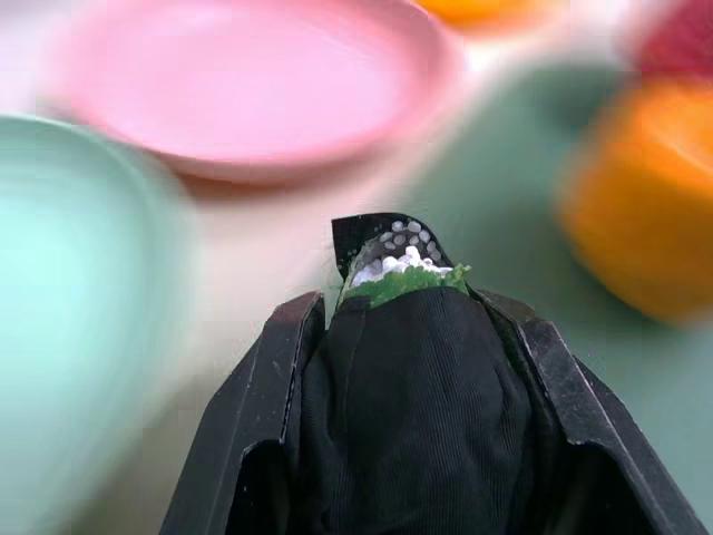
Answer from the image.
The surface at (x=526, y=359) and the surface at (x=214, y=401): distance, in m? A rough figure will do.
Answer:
0.05
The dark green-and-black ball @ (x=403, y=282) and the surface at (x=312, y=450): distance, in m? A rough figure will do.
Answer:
0.03
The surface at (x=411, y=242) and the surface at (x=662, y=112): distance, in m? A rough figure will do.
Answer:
0.09
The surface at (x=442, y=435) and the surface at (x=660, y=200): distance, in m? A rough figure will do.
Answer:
0.10
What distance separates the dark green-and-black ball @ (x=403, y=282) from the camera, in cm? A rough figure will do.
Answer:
8
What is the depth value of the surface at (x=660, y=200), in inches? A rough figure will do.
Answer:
5
